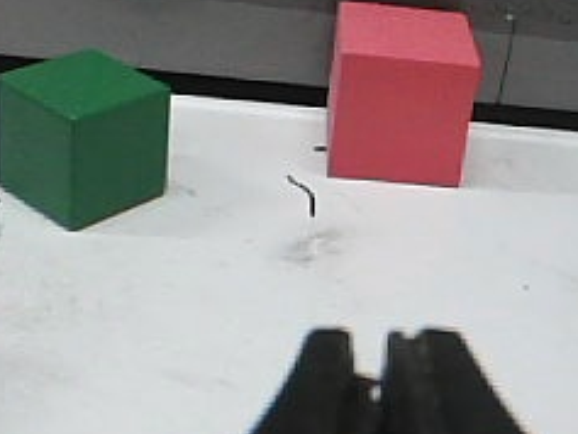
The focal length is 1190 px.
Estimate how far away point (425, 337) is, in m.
0.120
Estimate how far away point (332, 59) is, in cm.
57.8
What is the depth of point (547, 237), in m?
0.502
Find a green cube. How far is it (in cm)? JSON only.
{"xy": [79, 118], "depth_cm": 44.0}
